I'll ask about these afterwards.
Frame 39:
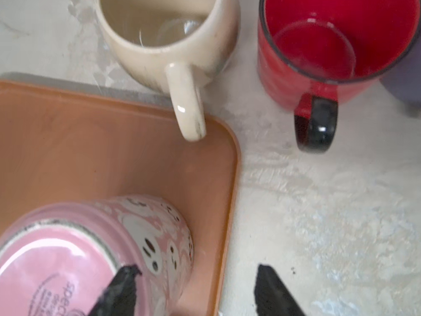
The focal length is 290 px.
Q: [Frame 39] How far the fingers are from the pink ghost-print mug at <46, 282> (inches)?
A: 3.0
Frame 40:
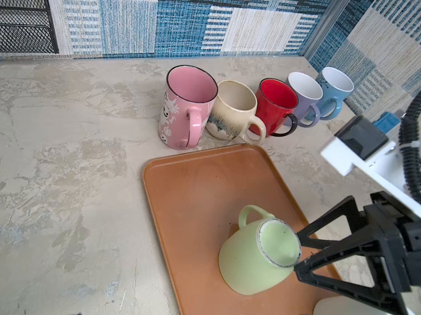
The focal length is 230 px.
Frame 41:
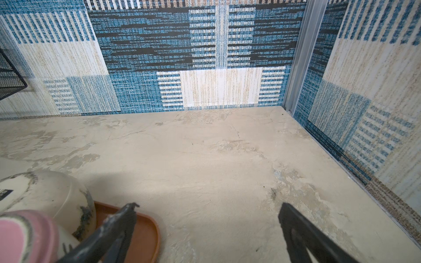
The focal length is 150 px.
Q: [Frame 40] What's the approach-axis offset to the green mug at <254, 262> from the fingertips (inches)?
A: 5.4
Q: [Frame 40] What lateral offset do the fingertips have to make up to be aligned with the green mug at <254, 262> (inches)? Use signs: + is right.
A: +3.1
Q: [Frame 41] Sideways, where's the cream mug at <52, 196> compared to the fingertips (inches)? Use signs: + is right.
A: -6.2
